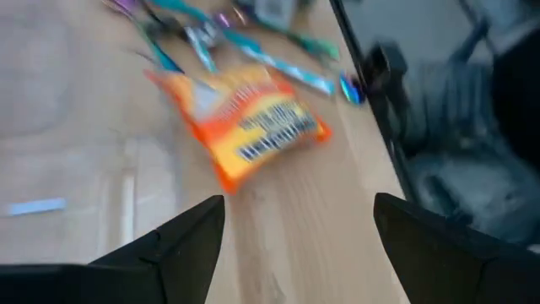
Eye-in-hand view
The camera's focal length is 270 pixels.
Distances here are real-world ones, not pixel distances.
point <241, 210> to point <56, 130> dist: 19.0 centimetres.
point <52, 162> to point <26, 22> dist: 17.7 centimetres.
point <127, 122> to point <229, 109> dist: 11.2 centimetres.
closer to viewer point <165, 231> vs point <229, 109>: Point <165, 231>.
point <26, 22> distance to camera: 29.7 centimetres.
